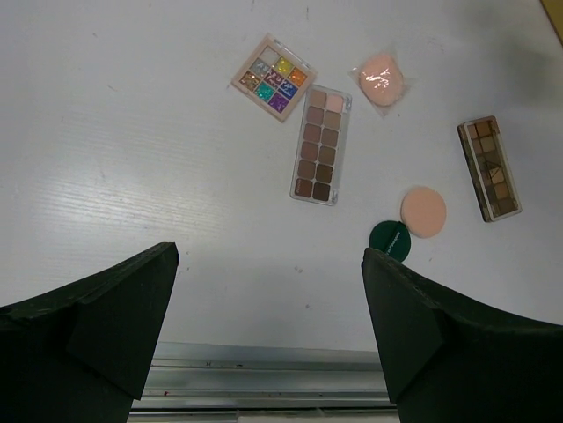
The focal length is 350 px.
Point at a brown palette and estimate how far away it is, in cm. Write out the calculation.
Position in the image: (479, 136)
Edges: (475, 120), (503, 217)
Size in the image = √((503 - 475)² + (217 - 120)²) = 101 px
True size ≈ 12.7 cm
Depth = focal length · true size / size in the image = 350 · 12.7 / 101 = 44.0 cm
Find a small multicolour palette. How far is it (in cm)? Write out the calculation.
Position in the image: (274, 78)
Edges: (249, 58), (300, 97)
Size in the image = √((300 - 249)² + (97 - 58)²) = 64 px
True size ≈ 7.0 cm
Depth = focal length · true size / size in the image = 350 · 7.0 / 64 = 38.3 cm
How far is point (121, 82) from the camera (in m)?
0.34
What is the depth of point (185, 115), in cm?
35.7
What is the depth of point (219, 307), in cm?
35.2
